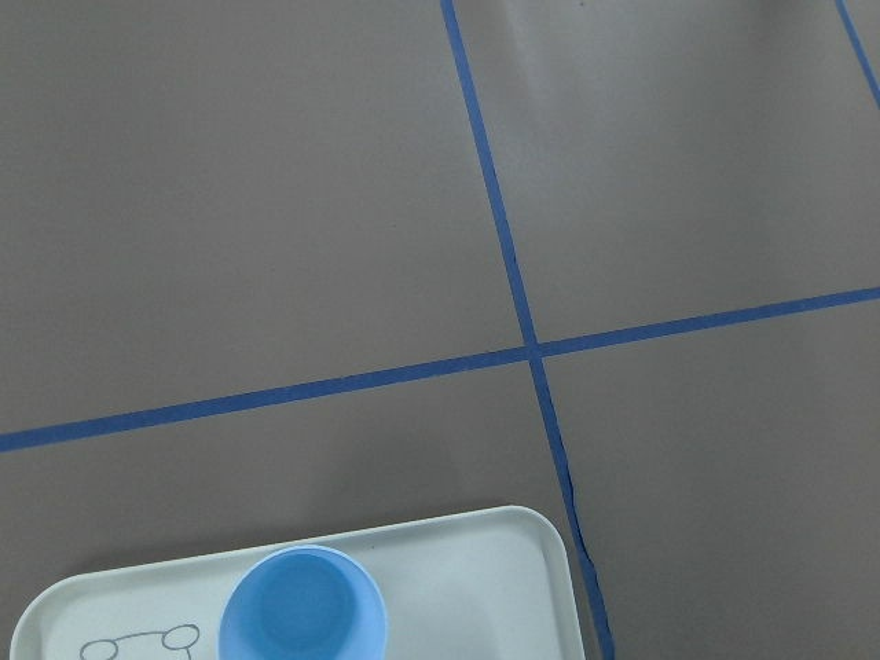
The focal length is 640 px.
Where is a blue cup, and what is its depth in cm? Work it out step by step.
Location: (304, 605)
Edges: (227, 602), (384, 602)
Size in the image = 384 - 227 = 157 px
Actual size ≈ 8.1 cm
Depth = focal length · actual size / size in the image = 640 · 8.1 / 157 = 33.0 cm
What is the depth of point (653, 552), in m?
0.42
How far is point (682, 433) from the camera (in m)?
0.45
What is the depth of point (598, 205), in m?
0.49
